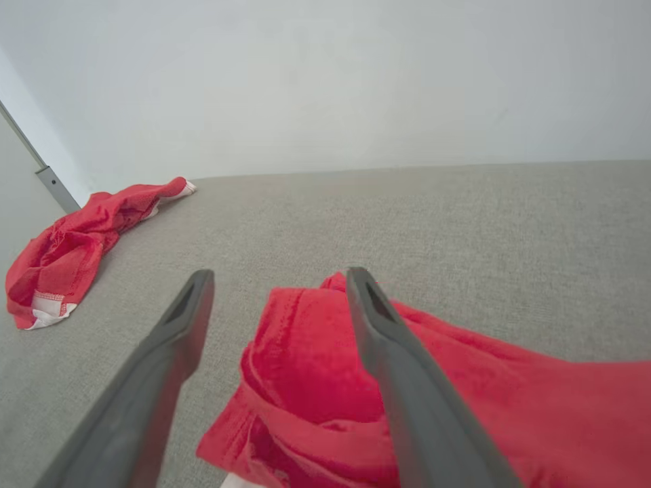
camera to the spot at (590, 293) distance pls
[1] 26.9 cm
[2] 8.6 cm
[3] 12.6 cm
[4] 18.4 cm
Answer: 4
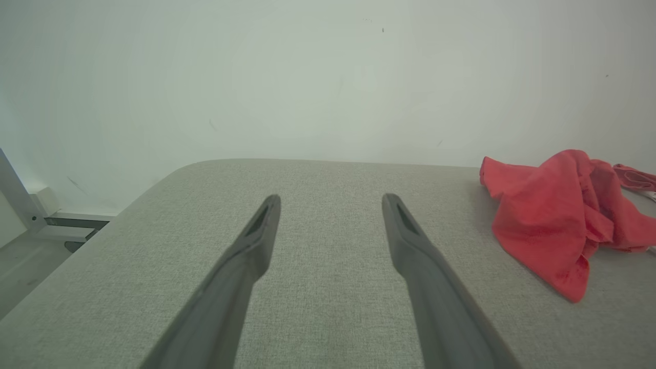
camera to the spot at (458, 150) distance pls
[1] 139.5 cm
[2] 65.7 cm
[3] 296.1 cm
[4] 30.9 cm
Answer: 2
